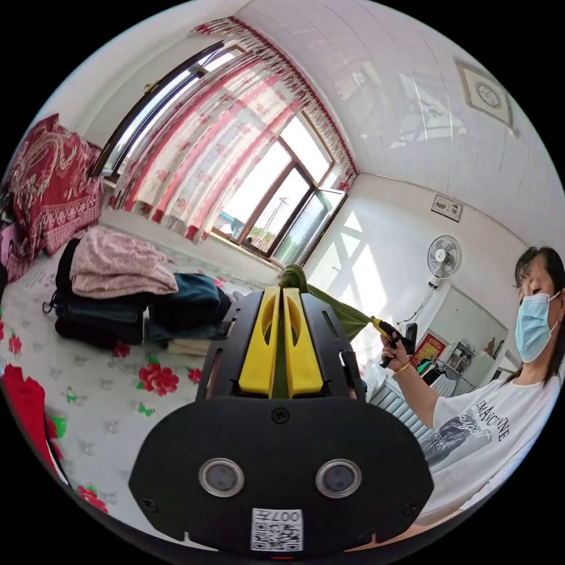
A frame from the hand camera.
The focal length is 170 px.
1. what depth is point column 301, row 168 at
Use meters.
roughly 1.92 meters
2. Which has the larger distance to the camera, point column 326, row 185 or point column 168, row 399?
point column 326, row 185
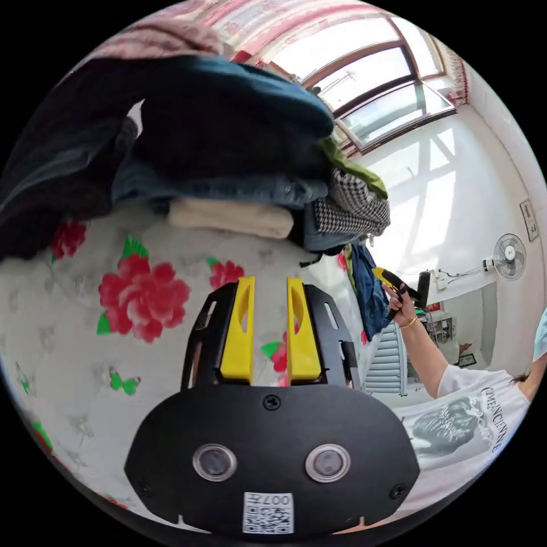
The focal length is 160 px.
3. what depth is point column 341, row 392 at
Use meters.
roughly 0.05 meters
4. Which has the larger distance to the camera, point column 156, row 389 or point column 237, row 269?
point column 237, row 269
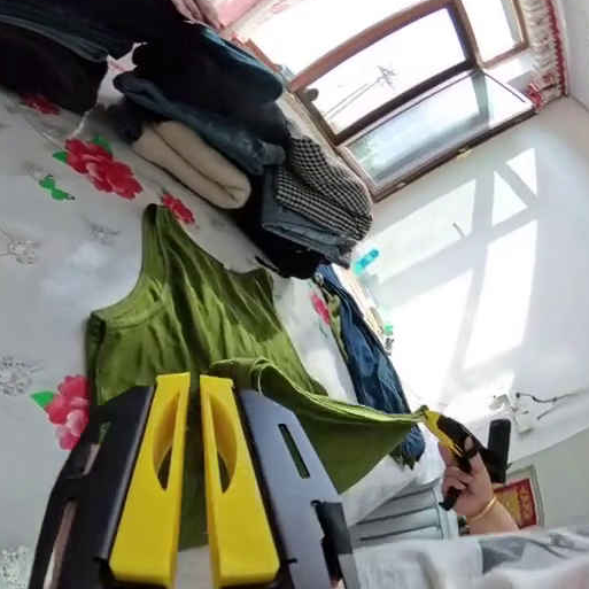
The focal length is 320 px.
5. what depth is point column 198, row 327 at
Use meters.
roughly 0.37 meters
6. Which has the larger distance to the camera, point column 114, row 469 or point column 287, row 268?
point column 287, row 268
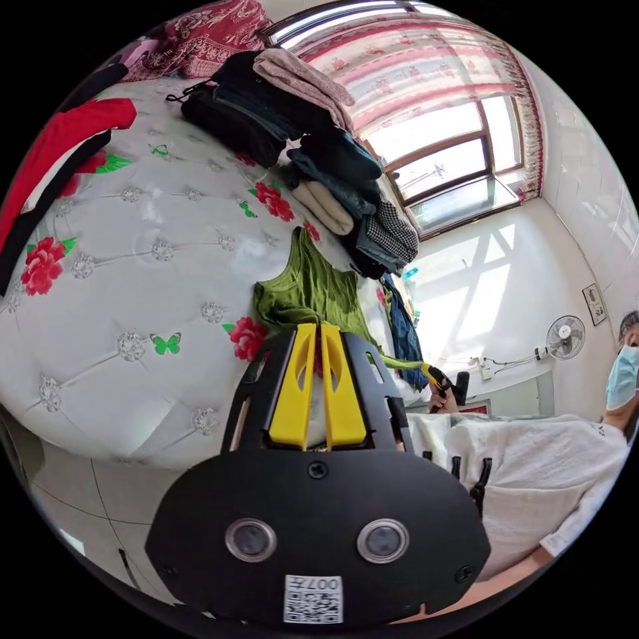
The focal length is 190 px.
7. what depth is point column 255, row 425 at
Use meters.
roughly 0.06 meters
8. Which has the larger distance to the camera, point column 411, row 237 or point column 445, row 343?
point column 445, row 343
